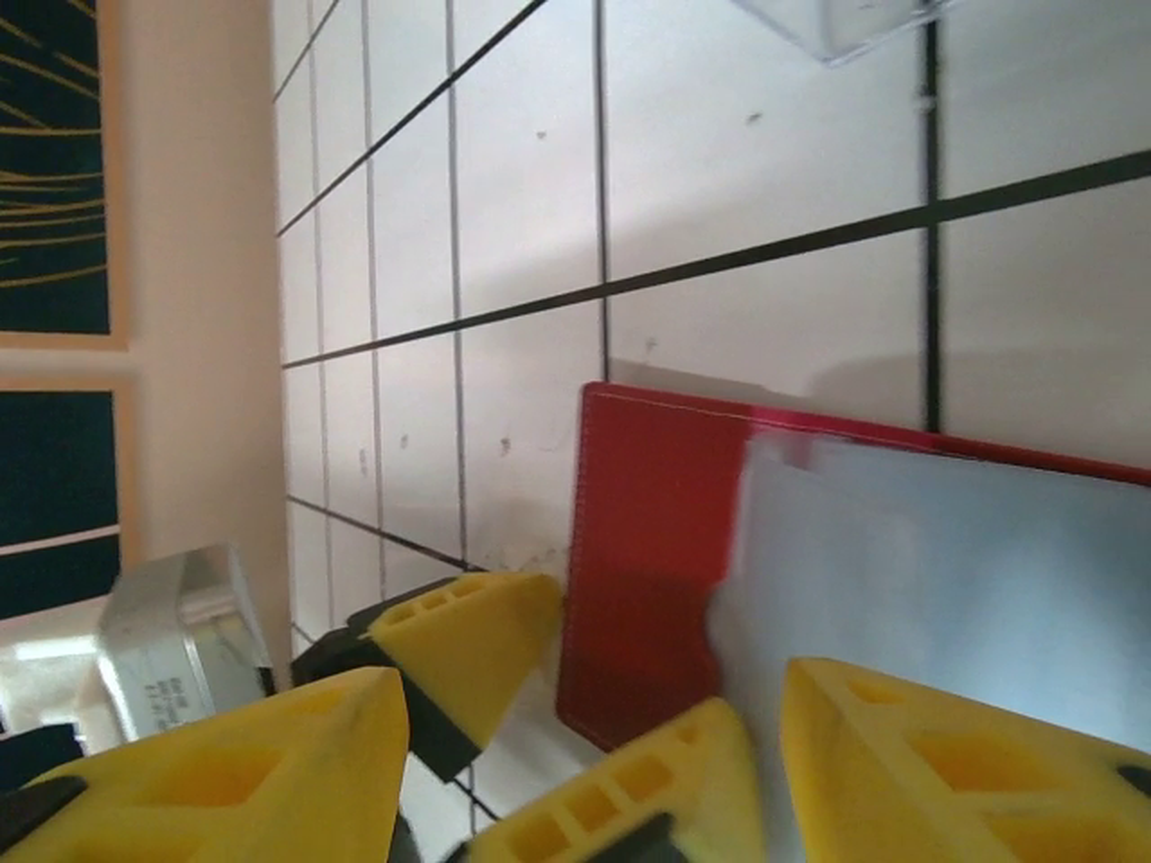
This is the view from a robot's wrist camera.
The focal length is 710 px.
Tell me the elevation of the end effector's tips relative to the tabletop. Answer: 0.077 m
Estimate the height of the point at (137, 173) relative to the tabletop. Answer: 0.087 m
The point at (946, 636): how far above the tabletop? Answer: 0.000 m
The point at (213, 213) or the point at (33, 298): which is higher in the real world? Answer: the point at (33, 298)
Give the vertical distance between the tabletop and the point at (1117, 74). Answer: 0.000 m
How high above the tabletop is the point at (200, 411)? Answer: 0.050 m
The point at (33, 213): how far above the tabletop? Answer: 0.153 m
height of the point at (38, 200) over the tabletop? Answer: 0.150 m
